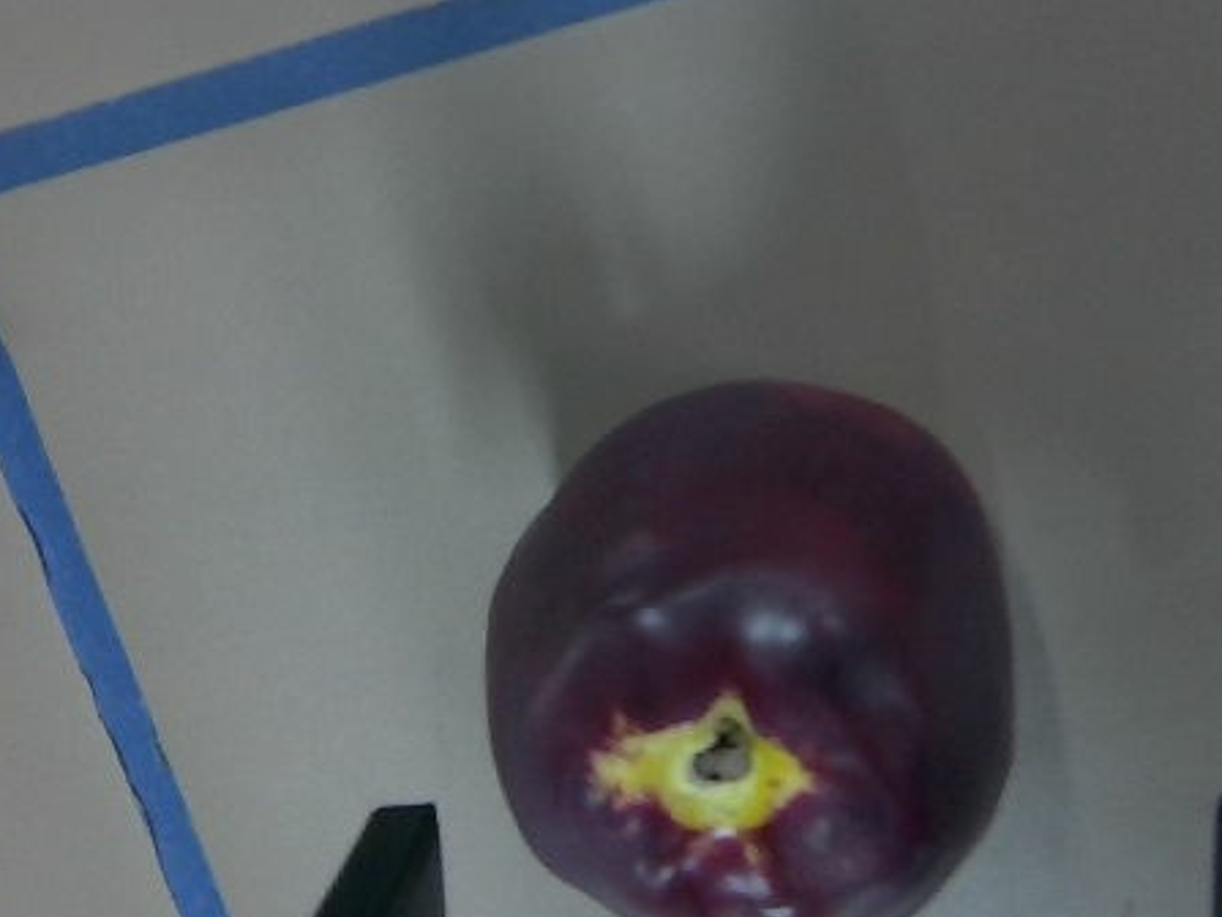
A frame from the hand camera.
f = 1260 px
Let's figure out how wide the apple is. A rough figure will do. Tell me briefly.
Best guess: 77mm.
